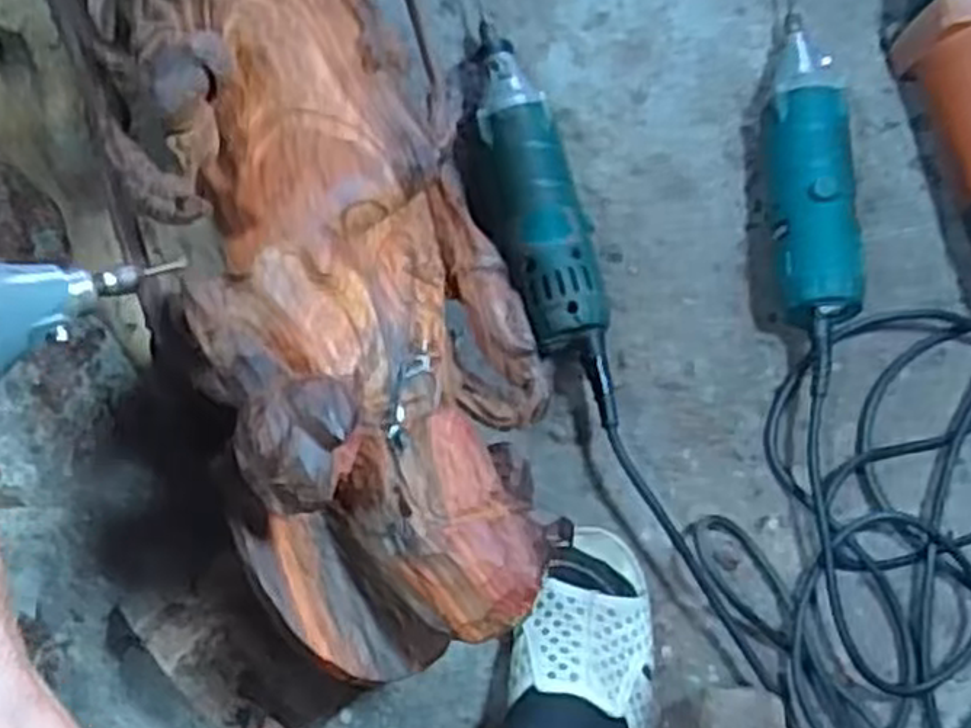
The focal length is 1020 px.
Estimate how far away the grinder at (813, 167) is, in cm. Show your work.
Opposite edges: (791, 6), (825, 319)
True size ≈ 20.0 cm
Size in the image = √((825 − 791)² + (319 − 6)²) = 315 px
Depth = focal length × true size / size in the image = 1020 × 20.0 / 315 = 64.8 cm
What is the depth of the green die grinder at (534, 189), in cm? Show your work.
Opposite edges: (482, 23), (583, 339)
True size ≈ 20.5 cm
Size in the image = √((583 − 482)² + (339 − 23)²) = 332 px
Depth = focal length × true size / size in the image = 1020 × 20.5 / 332 = 63.0 cm
